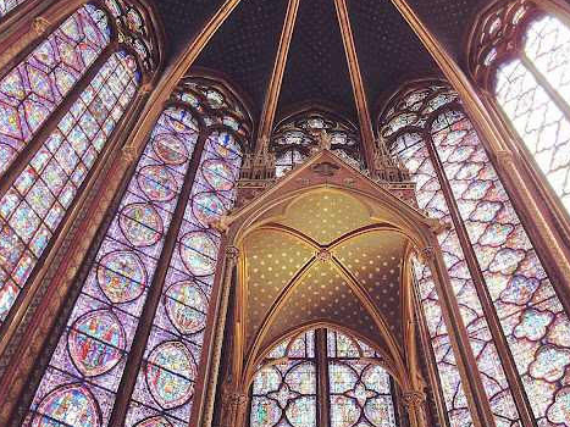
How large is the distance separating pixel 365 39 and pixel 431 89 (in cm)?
168

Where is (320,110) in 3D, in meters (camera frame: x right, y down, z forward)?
(0.74, -2.15, 14.23)

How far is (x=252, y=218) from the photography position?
7609 millimetres

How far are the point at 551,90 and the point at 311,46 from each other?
212 inches

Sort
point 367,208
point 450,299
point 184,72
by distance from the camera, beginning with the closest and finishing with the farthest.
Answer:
point 450,299, point 367,208, point 184,72

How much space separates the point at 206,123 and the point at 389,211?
597cm

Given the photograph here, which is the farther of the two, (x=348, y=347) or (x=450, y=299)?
(x=348, y=347)

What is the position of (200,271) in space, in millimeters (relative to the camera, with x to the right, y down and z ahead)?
(-1209, 836, 9875)

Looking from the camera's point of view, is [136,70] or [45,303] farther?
[136,70]

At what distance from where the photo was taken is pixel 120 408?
25.0 ft

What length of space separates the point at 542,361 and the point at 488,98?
18.3ft

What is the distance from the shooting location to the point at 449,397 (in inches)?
331

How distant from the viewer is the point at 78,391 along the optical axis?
7539mm

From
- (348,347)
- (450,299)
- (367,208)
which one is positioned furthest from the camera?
(348,347)

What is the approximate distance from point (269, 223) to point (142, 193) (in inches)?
123

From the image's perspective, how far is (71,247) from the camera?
8368 mm

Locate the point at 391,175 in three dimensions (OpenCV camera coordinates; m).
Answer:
(1.39, -0.50, 8.88)

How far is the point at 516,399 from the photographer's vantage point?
23.3ft

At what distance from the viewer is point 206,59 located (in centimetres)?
1362

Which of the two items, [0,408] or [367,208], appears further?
[367,208]

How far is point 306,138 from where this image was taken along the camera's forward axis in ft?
44.8

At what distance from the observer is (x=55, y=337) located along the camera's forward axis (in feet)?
25.1

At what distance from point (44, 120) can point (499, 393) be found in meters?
6.77
